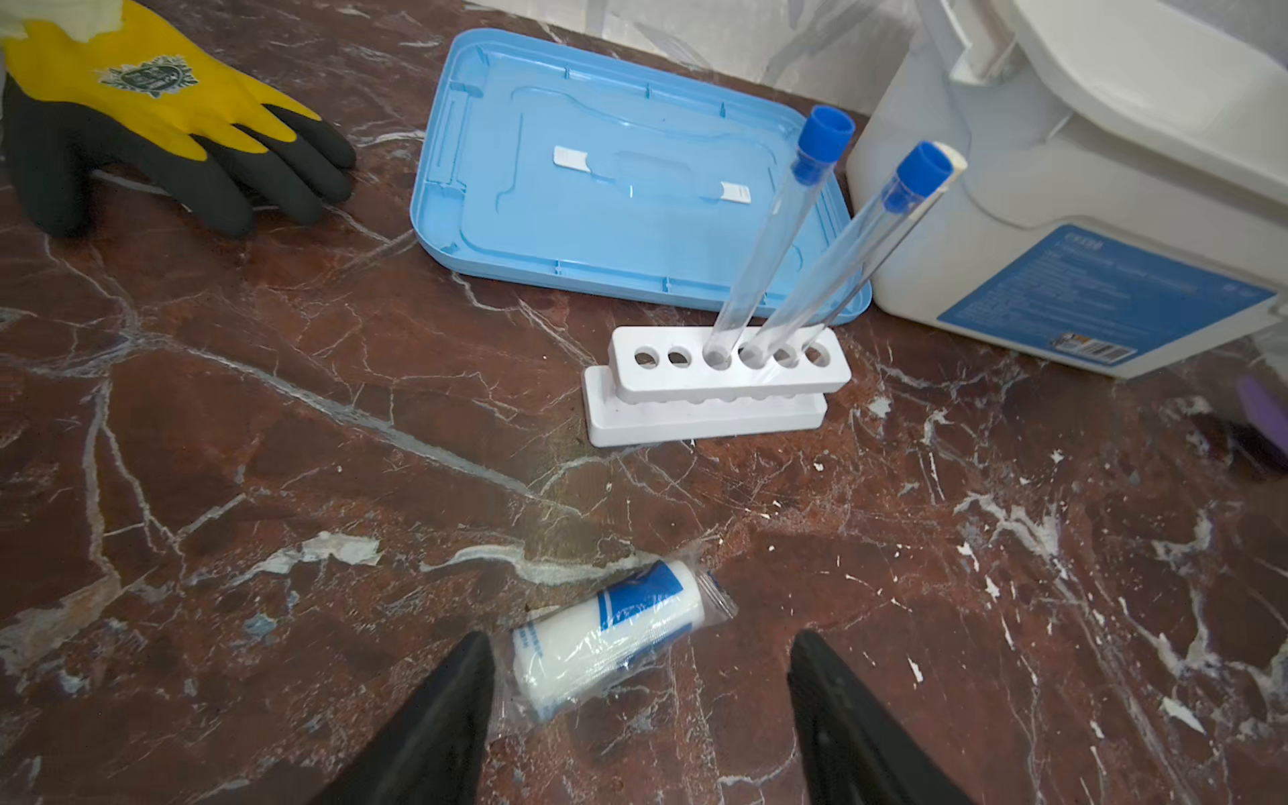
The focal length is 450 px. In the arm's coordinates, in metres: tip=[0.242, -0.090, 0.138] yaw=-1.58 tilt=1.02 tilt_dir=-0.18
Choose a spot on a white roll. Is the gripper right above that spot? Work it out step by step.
White roll: at (606, 645)
Spot straight below the gripper: (569, 673)
Offset right in the image: about 0.014 m
Offset up in the image: about 0.009 m
Image right, in the arm's axes = (cos(yaw), sin(yaw)) = (cos(-1.58), sin(-1.58)) = (-0.009, -1.000)
Image up, in the arm's axes = (-sin(yaw), cos(yaw)) = (1.000, -0.009)
Move = offset right * image right + offset up * image up = 0.014 * (-0.009, -1.000) + 0.009 * (1.000, -0.009) = (0.009, -0.014) m
Target = tip + move = (0.242, -0.090) + (0.009, -0.014) = (0.251, -0.104) m
Length of the move = sqrt(0.009^2 + (-0.014)^2) = 0.017 m
Lined up (within 0.02 m)? 0.017 < 0.02, so yes
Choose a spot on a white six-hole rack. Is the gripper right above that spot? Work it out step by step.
White six-hole rack: at (718, 411)
Spot straight below the gripper: (569, 673)
Offset right in the image: about 0.077 m
Offset up in the image: about 0.122 m
Image right, in the arm's axes = (cos(yaw), sin(yaw)) = (cos(-1.58), sin(-1.58)) = (-0.009, -1.000)
Image up, in the arm's axes = (-sin(yaw), cos(yaw)) = (1.000, -0.009)
Move = offset right * image right + offset up * image up = 0.077 * (-0.009, -1.000) + 0.122 * (1.000, -0.009) = (0.121, -0.078) m
Target = tip + move = (0.242, -0.090) + (0.121, -0.078) = (0.363, -0.168) m
Length of the move = sqrt(0.121^2 + (-0.078)^2) = 0.144 m
Lined up (within 0.02 m)? 0.144 >= 0.02, so no
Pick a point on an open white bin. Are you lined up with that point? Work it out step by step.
Open white bin: at (1045, 175)
Spot straight below the gripper: (569, 673)
Offset right in the image: about 0.233 m
Offset up in the image: about 0.221 m
Image right, in the arm's axes = (cos(yaw), sin(yaw)) = (cos(-1.58), sin(-1.58)) = (-0.009, -1.000)
Image up, in the arm's axes = (-sin(yaw), cos(yaw)) = (1.000, -0.009)
Move = offset right * image right + offset up * image up = 0.233 * (-0.009, -1.000) + 0.221 * (1.000, -0.009) = (0.219, -0.235) m
Target = tip + move = (0.242, -0.090) + (0.219, -0.235) = (0.461, -0.325) m
Length of the move = sqrt(0.219^2 + (-0.235)^2) = 0.321 m
Lined up (within 0.02 m)? 0.321 >= 0.02, so no
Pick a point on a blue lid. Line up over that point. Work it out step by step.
Blue lid: at (592, 208)
Spot straight below the gripper: (569, 673)
Offset right in the image: about -0.001 m
Offset up in the image: about 0.280 m
Image right, in the arm's axes = (cos(yaw), sin(yaw)) = (cos(-1.58), sin(-1.58)) = (-0.009, -1.000)
Image up, in the arm's axes = (-sin(yaw), cos(yaw)) = (1.000, -0.009)
Move = offset right * image right + offset up * image up = -0.001 * (-0.009, -1.000) + 0.280 * (1.000, -0.009) = (0.280, -0.002) m
Target = tip + move = (0.242, -0.090) + (0.280, -0.002) = (0.522, -0.092) m
Length of the move = sqrt(0.280^2 + (-0.002)^2) = 0.280 m
Lined up before moving (within 0.02 m)? 0.280 >= 0.02, so no
